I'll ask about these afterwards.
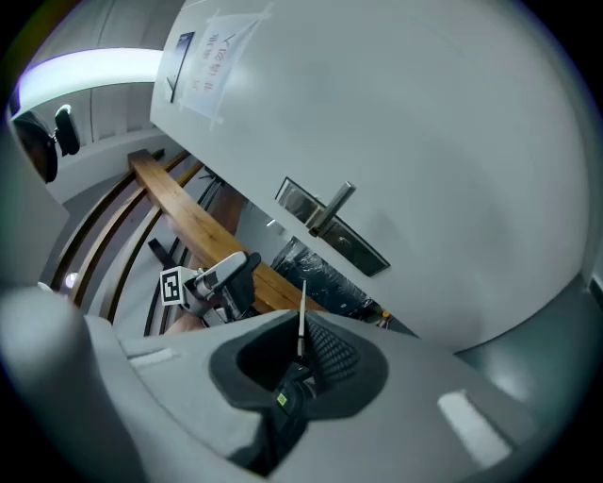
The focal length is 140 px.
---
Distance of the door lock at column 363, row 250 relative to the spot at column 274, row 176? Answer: 10.9 inches.
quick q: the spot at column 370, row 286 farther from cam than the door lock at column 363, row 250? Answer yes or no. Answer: Yes.
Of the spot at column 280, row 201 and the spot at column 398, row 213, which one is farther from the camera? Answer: The spot at column 280, row 201.
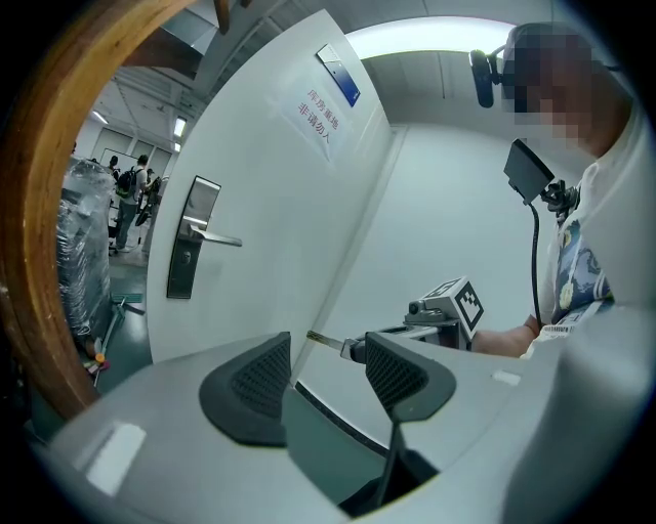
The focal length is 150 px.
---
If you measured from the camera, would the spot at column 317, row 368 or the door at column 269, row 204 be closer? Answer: The door at column 269, row 204.
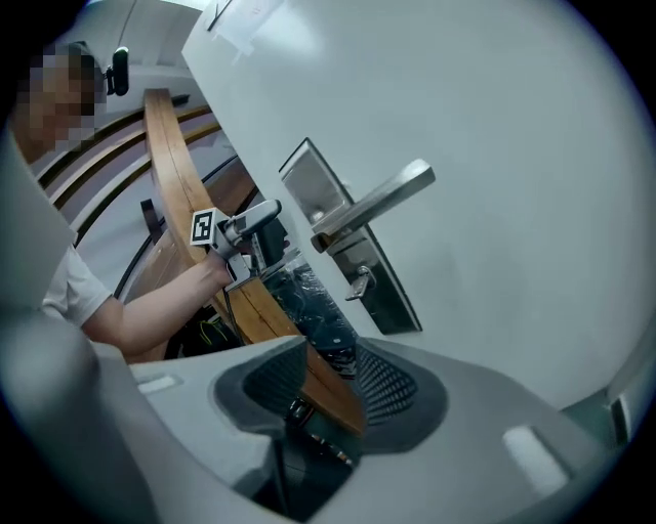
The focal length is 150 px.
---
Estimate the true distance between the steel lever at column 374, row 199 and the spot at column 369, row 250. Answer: 3.4 inches.
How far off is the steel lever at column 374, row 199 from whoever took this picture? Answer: 5.1 inches.
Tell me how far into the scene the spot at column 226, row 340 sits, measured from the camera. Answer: 28.7 inches.
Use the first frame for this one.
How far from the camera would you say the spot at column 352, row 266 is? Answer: 14.4 inches.
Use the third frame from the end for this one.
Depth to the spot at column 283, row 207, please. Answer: 14.0 inches.
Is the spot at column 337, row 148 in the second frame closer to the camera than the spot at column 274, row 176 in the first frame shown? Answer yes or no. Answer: No.
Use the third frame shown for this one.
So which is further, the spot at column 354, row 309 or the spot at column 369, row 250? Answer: The spot at column 354, row 309.
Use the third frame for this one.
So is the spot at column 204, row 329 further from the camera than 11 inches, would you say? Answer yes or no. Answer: Yes.
